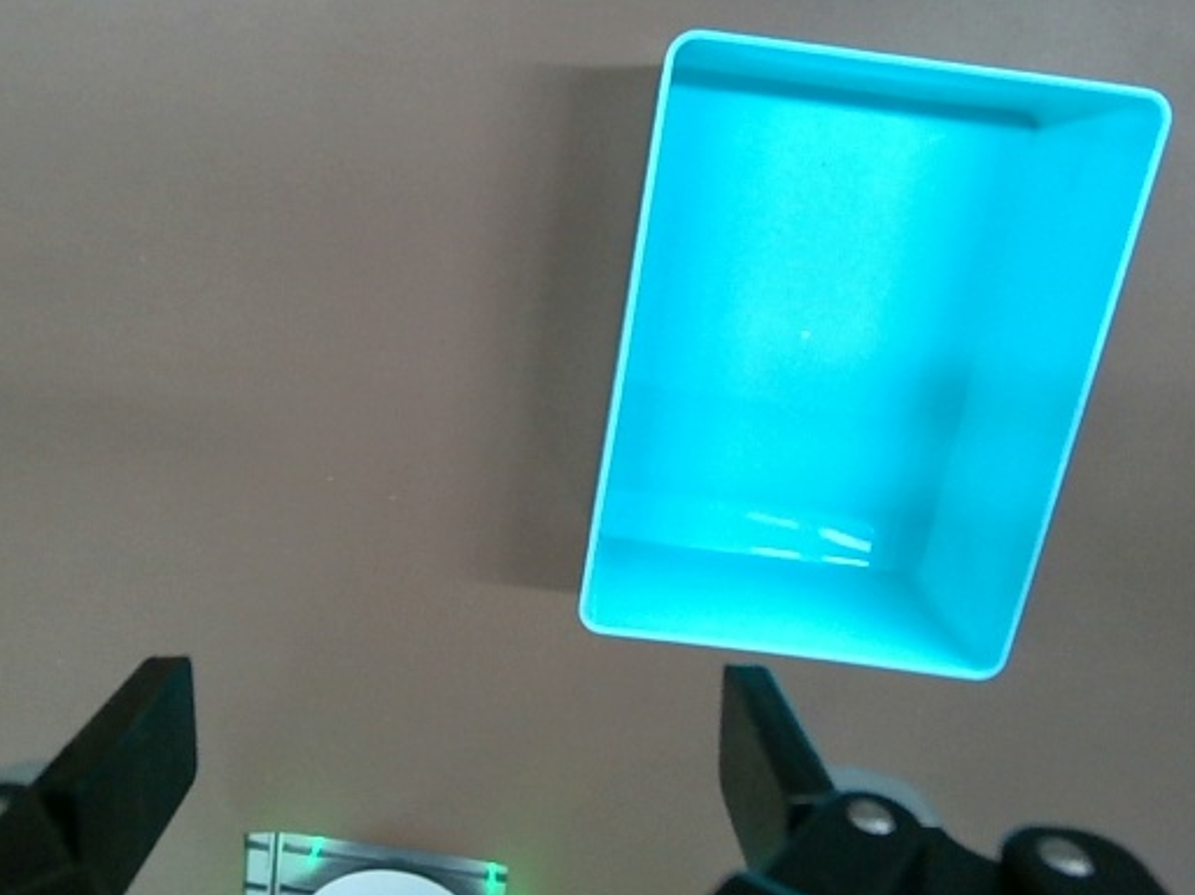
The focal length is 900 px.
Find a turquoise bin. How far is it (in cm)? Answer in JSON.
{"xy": [884, 248], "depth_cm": 54.6}
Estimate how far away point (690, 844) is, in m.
0.659
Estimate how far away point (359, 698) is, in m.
0.635
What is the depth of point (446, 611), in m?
0.616
